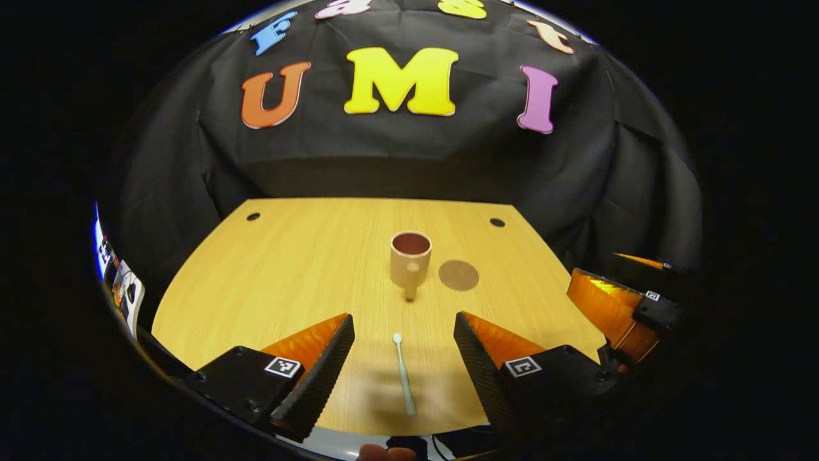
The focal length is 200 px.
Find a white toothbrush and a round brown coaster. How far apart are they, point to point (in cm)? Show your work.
White toothbrush: pixel (397, 337), depth ≈ 28.6 cm
Round brown coaster: pixel (459, 276), depth ≈ 41.0 cm
Offset across the image ≈ 15.0 cm
Depth offset = 41.0 − 28.6 = 12.4 cm
Distance = √(offset across the image² + depth offset²) = √(15.0² + 12.4²) = 19.5 cm
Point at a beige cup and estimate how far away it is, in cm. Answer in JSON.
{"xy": [411, 244], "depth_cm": 38.6}
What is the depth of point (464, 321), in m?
0.129
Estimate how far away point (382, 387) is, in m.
0.209
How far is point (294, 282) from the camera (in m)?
0.359
